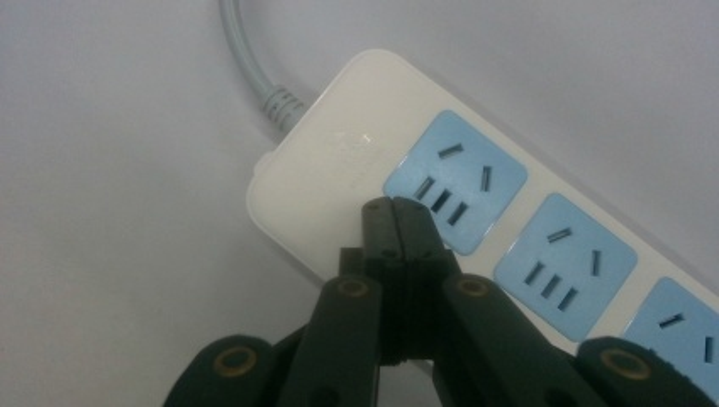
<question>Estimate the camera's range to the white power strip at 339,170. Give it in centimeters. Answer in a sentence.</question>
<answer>The distance from the camera to the white power strip at 339,170 is 11.5 centimeters.</answer>
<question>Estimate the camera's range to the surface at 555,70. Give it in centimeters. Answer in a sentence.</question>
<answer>Relative to the camera, the surface at 555,70 sits at a depth of 15.1 centimeters.</answer>
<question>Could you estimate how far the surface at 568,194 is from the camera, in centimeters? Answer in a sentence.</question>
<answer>The estimated depth of the surface at 568,194 from the camera is 11.5 centimeters.</answer>
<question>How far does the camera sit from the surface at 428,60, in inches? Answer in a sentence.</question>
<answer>Along the camera's viewing axis, the surface at 428,60 is 5.9 inches out.</answer>
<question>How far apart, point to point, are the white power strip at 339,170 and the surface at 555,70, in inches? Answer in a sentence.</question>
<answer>The direct distance between the white power strip at 339,170 and the surface at 555,70 works out to 4.1 inches.</answer>
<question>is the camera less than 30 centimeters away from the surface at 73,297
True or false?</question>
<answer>true</answer>
